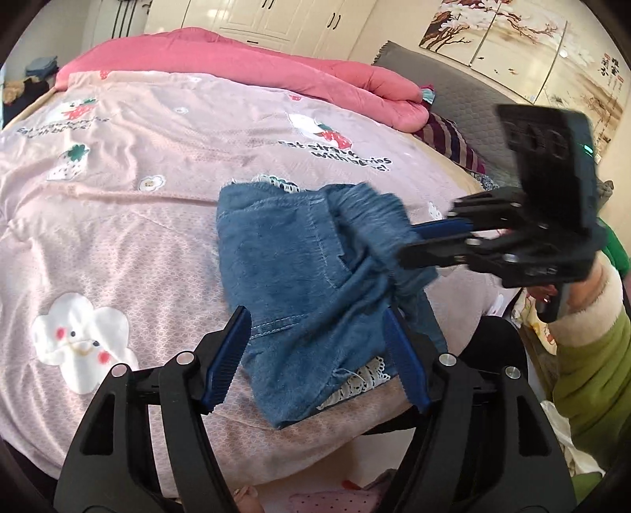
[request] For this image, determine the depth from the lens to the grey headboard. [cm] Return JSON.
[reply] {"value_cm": 118.4}
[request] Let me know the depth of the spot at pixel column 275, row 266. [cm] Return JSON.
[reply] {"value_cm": 15.8}
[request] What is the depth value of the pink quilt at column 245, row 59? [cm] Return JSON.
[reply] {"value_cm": 54.1}
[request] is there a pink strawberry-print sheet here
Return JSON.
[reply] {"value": true}
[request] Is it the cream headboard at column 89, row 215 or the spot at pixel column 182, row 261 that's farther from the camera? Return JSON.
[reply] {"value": null}
